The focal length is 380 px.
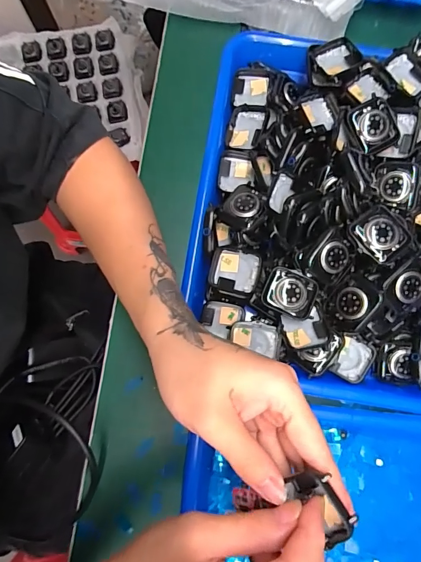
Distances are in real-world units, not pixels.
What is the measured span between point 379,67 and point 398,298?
8.05 inches

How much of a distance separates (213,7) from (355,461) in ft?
1.489

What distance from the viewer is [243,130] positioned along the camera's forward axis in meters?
0.360

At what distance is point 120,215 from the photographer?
0.297 m

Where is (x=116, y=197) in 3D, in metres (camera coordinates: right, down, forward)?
(-0.075, -0.066, 0.302)

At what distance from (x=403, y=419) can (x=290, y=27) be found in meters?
0.386

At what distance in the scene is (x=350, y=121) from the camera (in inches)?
12.47

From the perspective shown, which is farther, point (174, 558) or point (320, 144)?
point (320, 144)

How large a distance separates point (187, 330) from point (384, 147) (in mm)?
230

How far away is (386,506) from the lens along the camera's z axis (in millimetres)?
304

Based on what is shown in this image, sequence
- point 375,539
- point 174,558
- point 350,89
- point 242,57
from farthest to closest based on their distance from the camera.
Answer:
1. point 242,57
2. point 350,89
3. point 375,539
4. point 174,558

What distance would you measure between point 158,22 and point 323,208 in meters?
0.732

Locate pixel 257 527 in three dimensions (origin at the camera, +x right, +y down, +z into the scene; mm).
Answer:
(25, 130, 200)

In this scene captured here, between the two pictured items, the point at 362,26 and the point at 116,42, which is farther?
the point at 116,42

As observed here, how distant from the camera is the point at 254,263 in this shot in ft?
1.022

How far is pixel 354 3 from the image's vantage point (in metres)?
0.353

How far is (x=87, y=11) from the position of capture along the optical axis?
1.280 metres

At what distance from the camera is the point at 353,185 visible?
29.7 centimetres

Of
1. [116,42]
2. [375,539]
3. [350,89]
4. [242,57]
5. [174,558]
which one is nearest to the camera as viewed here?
[174,558]

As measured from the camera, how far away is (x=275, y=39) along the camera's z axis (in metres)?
0.373

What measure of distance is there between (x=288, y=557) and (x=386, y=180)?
0.277 metres

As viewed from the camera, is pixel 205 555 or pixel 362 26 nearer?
pixel 205 555

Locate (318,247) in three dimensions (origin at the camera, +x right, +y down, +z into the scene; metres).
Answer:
(0.085, -0.026, 0.298)
